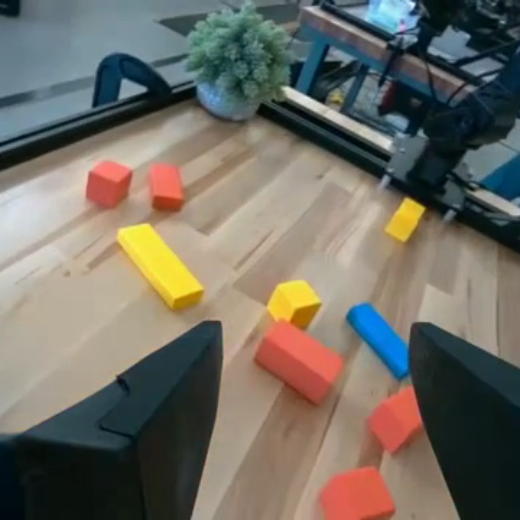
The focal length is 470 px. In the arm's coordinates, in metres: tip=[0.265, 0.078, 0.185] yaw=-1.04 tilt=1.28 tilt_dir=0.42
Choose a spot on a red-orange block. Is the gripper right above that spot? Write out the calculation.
Red-orange block: pixel (293, 354)
Where the gripper would land: below the image
Offset right in the image: about 0.060 m
Offset up in the image: about 0.160 m
Image right, in the arm's axes = (cos(yaw), sin(yaw)) = (cos(-1.04), sin(-1.04)) = (0.506, -0.862)
Image up, in the arm's axes = (-sin(yaw), cos(yaw)) = (0.862, 0.506)
Move = offset right * image right + offset up * image up = 0.060 * (0.506, -0.862) + 0.160 * (0.862, 0.506) = (0.168, 0.029) m
Target = tip + move = (0.265, 0.078) + (0.168, 0.029) = (0.433, 0.107) m
Length of the move = sqrt(0.168^2 + 0.029^2) = 0.170 m
Lined up (within 0.02 m)? 0.170 >= 0.02, so no
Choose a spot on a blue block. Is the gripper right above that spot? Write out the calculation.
Blue block: pixel (376, 332)
Where the gripper would land: below the image
Offset right in the image: about 0.146 m
Offset up in the image: about 0.223 m
Image right, in the arm's axes = (cos(yaw), sin(yaw)) = (cos(-1.04), sin(-1.04)) = (0.506, -0.862)
Image up, in the arm's axes = (-sin(yaw), cos(yaw)) = (0.862, 0.506)
Move = offset right * image right + offset up * image up = 0.146 * (0.506, -0.862) + 0.223 * (0.862, 0.506) = (0.266, -0.013) m
Target = tip + move = (0.265, 0.078) + (0.266, -0.013) = (0.531, 0.065) m
Length of the move = sqrt(0.266^2 + (-0.013)^2) = 0.266 m
Lined up (within 0.02 m)? 0.266 >= 0.02, so no
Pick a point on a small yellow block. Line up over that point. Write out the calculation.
Small yellow block: pixel (293, 305)
Where the gripper would land: below the image
Offset right in the image: about 0.061 m
Offset up in the image: about 0.212 m
Image right, in the arm's axes = (cos(yaw), sin(yaw)) = (cos(-1.04), sin(-1.04)) = (0.506, -0.862)
Image up, in the arm's axes = (-sin(yaw), cos(yaw)) = (0.862, 0.506)
Move = offset right * image right + offset up * image up = 0.061 * (0.506, -0.862) + 0.212 * (0.862, 0.506) = (0.214, 0.055) m
Target = tip + move = (0.265, 0.078) + (0.214, 0.055) = (0.479, 0.133) m
Length of the move = sqrt(0.214^2 + 0.055^2) = 0.221 m
Lined up to begin with (within 0.02 m)? 0.221 >= 0.02, so no
